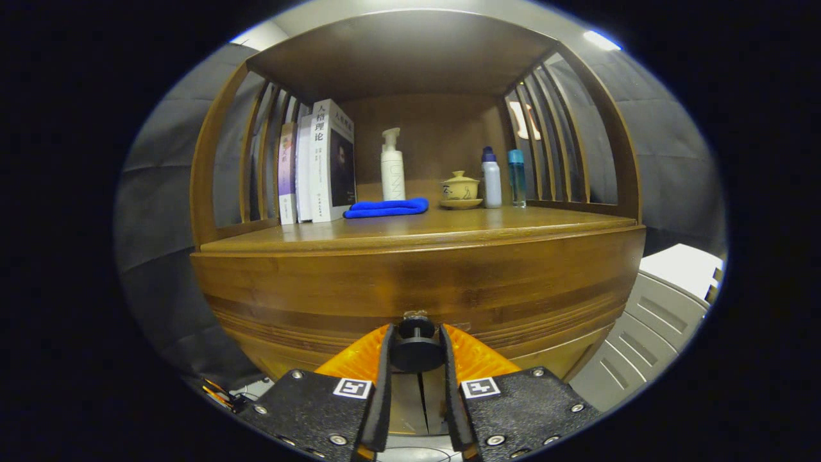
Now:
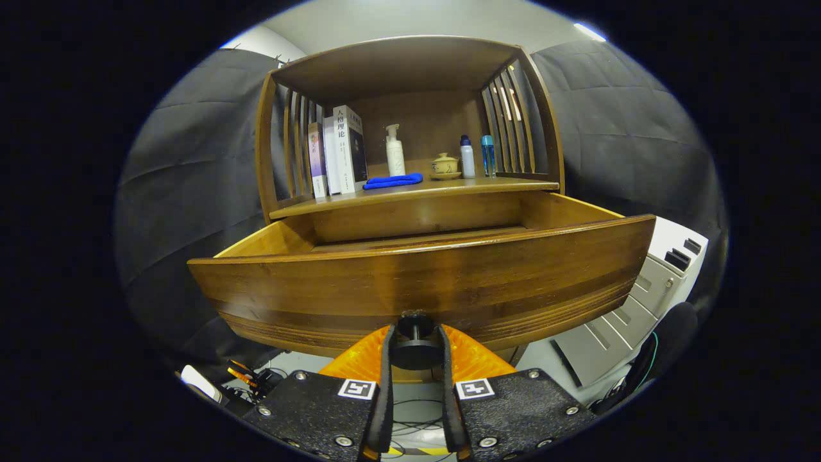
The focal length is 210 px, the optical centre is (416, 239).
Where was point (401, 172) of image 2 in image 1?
[400, 195]
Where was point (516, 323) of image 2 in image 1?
moved
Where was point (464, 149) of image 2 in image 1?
[488, 166]
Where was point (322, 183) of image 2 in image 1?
[291, 205]
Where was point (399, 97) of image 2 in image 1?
[404, 99]
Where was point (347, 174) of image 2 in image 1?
[321, 194]
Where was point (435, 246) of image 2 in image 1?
moved
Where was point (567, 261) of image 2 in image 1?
moved
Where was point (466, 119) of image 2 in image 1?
[486, 130]
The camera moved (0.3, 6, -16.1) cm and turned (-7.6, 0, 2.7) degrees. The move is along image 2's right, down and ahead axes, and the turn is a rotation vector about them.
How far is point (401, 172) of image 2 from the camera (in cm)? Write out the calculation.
Same point in image 1: (400, 195)
Lens distortion: too large to triangulate
Depth: about 54.0 cm
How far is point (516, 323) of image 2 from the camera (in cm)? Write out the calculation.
Same point in image 1: it moved, so can't triangulate
Depth: about 14.9 cm
